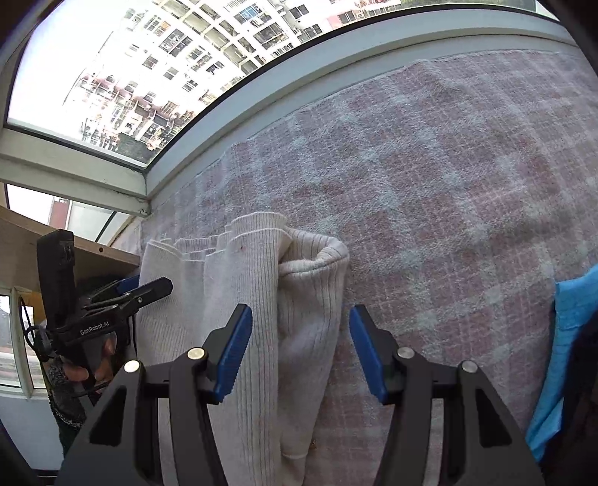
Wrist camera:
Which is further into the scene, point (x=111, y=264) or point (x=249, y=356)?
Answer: point (x=111, y=264)
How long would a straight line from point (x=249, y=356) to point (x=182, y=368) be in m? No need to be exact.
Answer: ~0.07 meters
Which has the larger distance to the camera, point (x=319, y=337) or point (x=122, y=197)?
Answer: point (x=122, y=197)
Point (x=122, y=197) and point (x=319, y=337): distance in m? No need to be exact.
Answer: ~0.35 meters
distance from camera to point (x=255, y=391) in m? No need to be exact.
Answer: ~0.12 meters
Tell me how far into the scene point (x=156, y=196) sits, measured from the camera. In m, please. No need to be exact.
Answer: ~0.33 meters
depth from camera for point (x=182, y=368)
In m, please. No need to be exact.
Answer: ~0.06 meters
